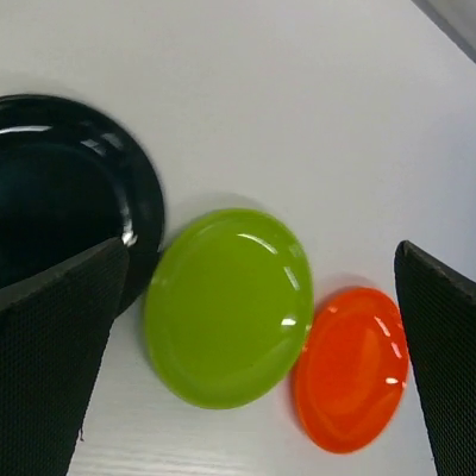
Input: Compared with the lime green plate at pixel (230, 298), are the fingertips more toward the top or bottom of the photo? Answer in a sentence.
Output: The fingertips are closer to the top edge than the lime green plate at pixel (230, 298).
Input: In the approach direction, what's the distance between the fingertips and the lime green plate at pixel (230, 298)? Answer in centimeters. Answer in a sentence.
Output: Only counting the approach direction, the lime green plate at pixel (230, 298) is forward of the fingertip plane by 8.6 cm.
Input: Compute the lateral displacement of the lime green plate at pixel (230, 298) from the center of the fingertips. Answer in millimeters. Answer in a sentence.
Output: For the fingers to line up with the lime green plate at pixel (230, 298), the hand should shift 30 mm left.
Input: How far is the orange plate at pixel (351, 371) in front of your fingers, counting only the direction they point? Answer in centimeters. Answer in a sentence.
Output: Measured along the approach axis, the fingertips are short of the orange plate at pixel (351, 371) by 7.0 cm.
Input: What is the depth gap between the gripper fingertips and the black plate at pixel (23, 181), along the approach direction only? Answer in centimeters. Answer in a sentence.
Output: The black plate at pixel (23, 181) lies ahead of the gripper tips, along the gripper axis, by 9.8 cm.
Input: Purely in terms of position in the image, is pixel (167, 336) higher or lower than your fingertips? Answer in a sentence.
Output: In the image, pixel (167, 336) appears lower than the fingertips.
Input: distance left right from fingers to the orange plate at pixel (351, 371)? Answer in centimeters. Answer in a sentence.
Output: The off-center distance of the orange plate at pixel (351, 371) from the gripper centerline is 7.7 cm right.
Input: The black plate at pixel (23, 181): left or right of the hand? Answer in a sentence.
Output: Aligning the TCP with the black plate at pixel (23, 181) requires a shift to the left.
